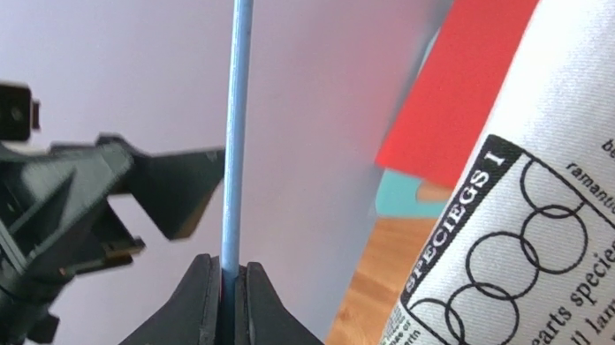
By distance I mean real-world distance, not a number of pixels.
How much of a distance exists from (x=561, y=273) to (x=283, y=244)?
68.6 centimetres

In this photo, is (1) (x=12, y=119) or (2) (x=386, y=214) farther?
(2) (x=386, y=214)

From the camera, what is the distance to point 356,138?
85.3cm

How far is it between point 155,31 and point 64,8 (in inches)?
4.49

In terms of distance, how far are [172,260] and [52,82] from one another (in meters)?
0.278

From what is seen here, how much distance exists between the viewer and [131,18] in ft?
2.332

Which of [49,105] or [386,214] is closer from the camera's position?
[49,105]

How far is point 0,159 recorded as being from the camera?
29.0cm

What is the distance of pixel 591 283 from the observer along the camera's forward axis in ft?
0.472

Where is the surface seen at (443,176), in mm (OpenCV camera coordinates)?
(161, 6, 719)

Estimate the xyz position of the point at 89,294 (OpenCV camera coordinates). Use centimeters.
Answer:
(-28.7, 16.0, 71.2)

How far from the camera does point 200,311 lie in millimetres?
103

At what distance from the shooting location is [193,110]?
0.751m

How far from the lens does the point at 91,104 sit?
695mm

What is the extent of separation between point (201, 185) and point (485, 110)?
0.449m

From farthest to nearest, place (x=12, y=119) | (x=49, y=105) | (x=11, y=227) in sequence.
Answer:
(x=49, y=105) > (x=12, y=119) > (x=11, y=227)

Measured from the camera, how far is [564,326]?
14.2cm

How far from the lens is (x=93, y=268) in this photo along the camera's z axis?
0.324 metres

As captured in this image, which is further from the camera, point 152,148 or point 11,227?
point 152,148

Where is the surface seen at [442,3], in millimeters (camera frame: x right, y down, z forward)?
(195, -249, 897)

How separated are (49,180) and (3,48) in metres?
0.455

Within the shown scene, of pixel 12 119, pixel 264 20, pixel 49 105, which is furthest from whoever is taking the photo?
pixel 264 20

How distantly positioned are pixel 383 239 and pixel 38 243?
21.90 inches
